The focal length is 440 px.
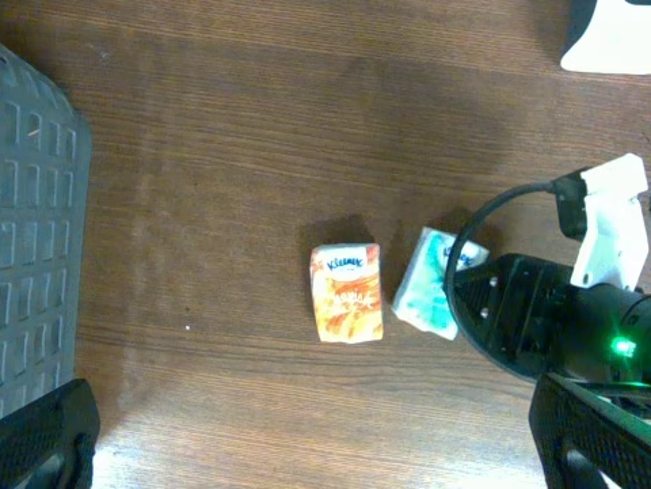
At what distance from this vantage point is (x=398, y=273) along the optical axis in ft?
1.219

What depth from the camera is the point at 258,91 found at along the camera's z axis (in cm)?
36.6

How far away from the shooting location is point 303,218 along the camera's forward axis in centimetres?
37.1

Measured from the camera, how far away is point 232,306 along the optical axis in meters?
0.375

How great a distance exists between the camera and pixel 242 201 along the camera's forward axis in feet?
1.217

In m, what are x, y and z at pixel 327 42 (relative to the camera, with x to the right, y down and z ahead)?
(0.001, -0.167, 0.364)

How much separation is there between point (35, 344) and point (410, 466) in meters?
0.310

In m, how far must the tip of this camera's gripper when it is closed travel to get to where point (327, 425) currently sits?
0.309

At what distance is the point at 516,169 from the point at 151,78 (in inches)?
12.37

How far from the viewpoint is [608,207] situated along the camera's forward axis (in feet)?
0.846

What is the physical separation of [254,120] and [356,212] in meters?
0.115

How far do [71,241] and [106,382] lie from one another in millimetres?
130

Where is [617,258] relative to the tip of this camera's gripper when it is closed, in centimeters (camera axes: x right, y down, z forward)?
(17.6, -2.6, 16.7)

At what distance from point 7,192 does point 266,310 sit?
0.666 feet

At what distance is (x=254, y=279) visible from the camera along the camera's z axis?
37.4cm

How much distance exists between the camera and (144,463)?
38.3 centimetres

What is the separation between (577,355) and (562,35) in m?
0.265

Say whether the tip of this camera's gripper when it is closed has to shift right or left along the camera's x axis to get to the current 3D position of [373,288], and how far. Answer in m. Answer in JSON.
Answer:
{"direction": "right", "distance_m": 0.040}

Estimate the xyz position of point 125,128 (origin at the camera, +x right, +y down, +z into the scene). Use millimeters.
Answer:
(-170, -99, 369)

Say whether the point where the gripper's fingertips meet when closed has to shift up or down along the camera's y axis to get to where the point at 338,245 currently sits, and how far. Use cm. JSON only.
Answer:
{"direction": "up", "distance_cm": 3.3}

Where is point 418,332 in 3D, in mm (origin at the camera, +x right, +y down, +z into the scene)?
(78, 74, 374)

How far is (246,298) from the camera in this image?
0.375 m
